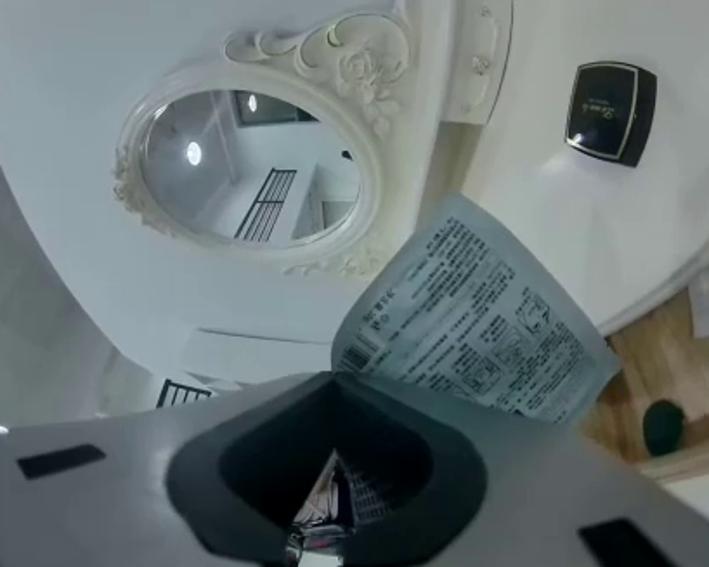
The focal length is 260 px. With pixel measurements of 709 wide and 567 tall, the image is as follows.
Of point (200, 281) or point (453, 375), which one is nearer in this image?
point (453, 375)

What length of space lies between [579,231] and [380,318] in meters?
0.194

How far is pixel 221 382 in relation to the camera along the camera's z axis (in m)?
1.323

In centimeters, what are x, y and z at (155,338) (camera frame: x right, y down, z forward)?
(-141.7, 44.3, 160.8)

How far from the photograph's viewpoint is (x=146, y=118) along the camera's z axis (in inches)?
15.28

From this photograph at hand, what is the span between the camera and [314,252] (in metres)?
0.702

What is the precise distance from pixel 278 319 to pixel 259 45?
3.411ft

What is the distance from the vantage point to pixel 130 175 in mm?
499

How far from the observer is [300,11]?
0.263m

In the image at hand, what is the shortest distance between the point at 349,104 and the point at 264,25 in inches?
7.73

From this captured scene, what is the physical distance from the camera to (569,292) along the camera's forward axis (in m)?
0.192

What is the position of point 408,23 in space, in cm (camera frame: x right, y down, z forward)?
(8.7, -38.0, 27.3)

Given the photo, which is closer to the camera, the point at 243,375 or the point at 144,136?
the point at 144,136

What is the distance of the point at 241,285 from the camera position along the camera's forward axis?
0.934m

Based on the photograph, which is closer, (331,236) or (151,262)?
(331,236)

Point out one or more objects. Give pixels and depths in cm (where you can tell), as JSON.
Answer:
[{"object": "thin printed sachet", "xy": [474, 307], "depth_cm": 10.5}, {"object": "oval mirror", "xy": [243, 172]}]

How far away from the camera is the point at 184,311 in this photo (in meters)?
1.176

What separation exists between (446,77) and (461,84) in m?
0.026
